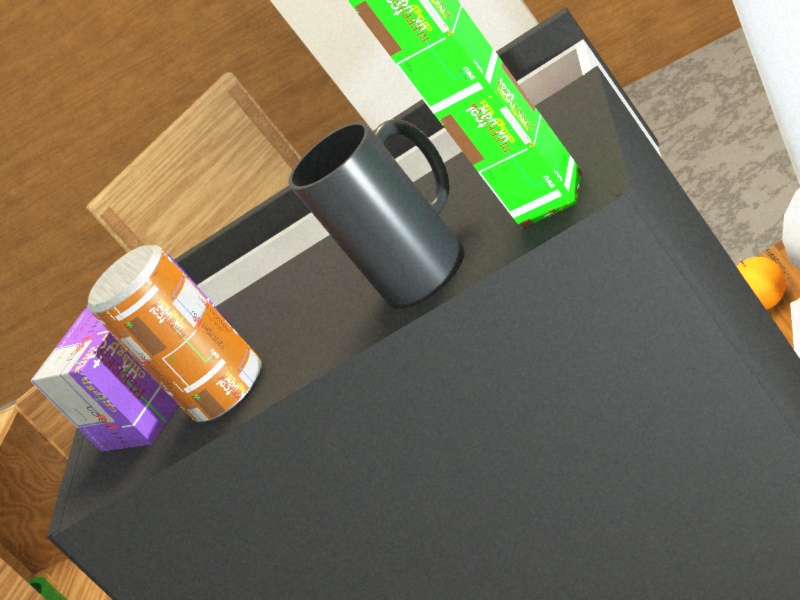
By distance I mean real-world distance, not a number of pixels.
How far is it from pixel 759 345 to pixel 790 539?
146 mm

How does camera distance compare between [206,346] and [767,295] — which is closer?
[206,346]

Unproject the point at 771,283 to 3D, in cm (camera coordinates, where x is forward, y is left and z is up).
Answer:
(174.0, -39.9, 1.8)

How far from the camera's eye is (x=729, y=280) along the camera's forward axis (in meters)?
1.22

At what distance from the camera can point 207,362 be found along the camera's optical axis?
1.14m

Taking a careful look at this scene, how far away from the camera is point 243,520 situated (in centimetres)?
117.8

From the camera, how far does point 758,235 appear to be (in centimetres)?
336.5

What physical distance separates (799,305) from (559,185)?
2.347 ft

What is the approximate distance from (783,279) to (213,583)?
0.81 metres

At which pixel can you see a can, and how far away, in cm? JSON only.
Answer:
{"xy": [175, 333], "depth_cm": 112.1}

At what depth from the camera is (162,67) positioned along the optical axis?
4.44 metres

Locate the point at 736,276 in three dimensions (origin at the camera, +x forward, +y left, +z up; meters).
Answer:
(1.267, -0.263, 0.018)

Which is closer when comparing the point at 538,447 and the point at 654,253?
the point at 654,253

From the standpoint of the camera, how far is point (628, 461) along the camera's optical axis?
3.779ft

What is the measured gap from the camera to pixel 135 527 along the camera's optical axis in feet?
3.87

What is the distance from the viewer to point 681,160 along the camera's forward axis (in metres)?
3.79

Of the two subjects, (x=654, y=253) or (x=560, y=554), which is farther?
(x=560, y=554)

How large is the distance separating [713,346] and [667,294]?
0.178 feet
